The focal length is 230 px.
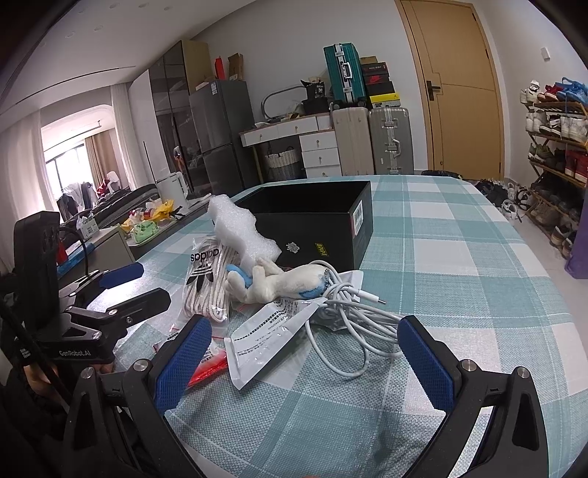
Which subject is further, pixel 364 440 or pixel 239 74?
pixel 239 74

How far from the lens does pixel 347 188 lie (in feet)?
0.958

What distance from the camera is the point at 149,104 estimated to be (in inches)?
81.50

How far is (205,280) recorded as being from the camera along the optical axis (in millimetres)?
209

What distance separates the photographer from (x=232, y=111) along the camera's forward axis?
6.506 ft

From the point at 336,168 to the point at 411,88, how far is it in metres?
1.200

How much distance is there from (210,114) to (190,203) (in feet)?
4.969

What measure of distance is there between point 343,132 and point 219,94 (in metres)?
1.377

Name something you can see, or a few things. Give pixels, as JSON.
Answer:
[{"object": "tangled white charging cable", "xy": [349, 323]}]

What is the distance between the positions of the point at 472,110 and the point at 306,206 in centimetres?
243.8

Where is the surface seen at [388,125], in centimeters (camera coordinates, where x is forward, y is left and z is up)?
(152.5, -67.4, 104.5)

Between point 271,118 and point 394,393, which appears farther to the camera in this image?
point 271,118

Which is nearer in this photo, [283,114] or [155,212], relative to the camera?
[155,212]

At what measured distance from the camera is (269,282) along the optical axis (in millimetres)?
183

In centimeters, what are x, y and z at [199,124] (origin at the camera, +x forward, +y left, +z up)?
(208.0, 121.4, 149.3)

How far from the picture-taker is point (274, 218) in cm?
22.6

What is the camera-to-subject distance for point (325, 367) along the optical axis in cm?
14.7

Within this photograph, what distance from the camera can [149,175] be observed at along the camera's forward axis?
9.188 feet
